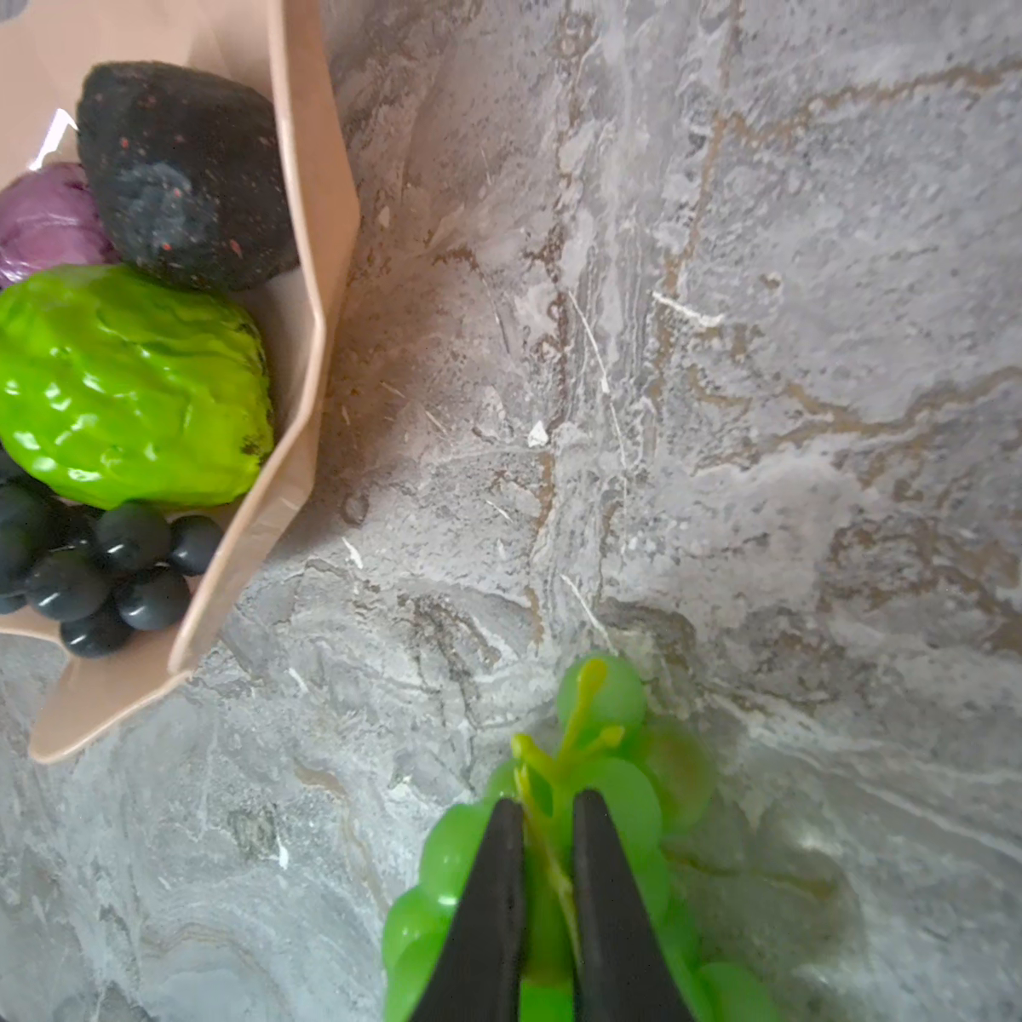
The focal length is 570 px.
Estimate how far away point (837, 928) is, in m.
0.11
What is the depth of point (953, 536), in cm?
9.7
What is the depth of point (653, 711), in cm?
12.8
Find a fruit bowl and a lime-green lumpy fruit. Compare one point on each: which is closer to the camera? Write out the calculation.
Fruit bowl: at (8, 72), depth ≈ 21.0 cm
Lime-green lumpy fruit: at (116, 367), depth ≈ 15.1 cm
Comparison: 15.1 < 21.0
Closer: lime-green lumpy fruit
